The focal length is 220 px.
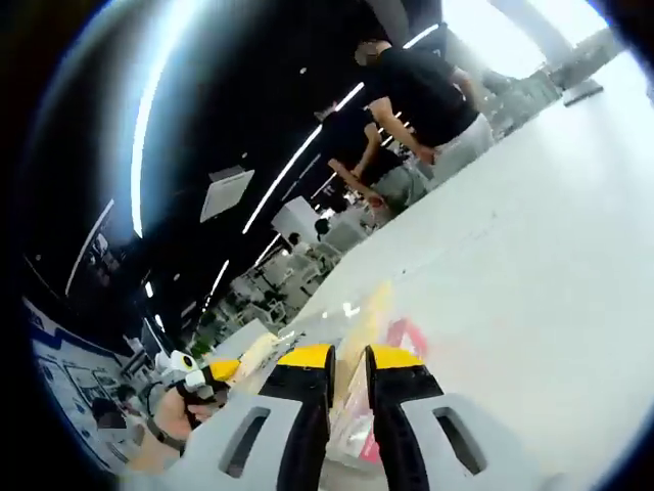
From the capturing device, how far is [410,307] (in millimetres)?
259

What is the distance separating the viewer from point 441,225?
350 mm

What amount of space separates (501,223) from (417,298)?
142mm

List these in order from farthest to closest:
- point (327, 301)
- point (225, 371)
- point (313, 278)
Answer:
point (313, 278)
point (327, 301)
point (225, 371)

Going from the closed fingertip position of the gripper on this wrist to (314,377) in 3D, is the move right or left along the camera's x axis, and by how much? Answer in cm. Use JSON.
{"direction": "left", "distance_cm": 2.5}

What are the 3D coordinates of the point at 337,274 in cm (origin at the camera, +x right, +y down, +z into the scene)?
(-3.9, 8.9, 73.7)

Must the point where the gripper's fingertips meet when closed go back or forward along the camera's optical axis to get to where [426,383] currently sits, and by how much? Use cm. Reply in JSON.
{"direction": "back", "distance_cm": 5.8}

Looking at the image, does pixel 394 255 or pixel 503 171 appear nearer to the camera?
pixel 503 171

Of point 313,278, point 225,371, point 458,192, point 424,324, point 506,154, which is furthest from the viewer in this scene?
point 313,278

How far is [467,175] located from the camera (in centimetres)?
39.9

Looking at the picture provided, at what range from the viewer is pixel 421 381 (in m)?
0.072

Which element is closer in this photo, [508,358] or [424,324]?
[508,358]

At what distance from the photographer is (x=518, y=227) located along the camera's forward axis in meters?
0.180

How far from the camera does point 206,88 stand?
140.2cm

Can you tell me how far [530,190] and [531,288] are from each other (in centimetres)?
14.4

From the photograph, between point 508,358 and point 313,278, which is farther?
point 313,278

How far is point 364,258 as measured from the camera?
61.0cm

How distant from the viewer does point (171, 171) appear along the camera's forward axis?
1.852m

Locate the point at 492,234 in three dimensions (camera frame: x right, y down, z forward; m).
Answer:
(0.168, -0.016, 0.215)

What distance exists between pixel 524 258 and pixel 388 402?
17.6 cm

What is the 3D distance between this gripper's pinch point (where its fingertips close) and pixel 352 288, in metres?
0.373

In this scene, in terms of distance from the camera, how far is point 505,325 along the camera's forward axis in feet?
0.417

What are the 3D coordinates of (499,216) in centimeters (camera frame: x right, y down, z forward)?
(18.8, -4.0, 22.3)

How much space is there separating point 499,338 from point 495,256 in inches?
3.82

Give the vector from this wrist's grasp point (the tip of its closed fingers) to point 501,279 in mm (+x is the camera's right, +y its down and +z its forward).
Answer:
(128, -27, 35)

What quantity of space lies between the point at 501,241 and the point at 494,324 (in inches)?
3.96

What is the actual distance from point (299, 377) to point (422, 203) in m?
0.542
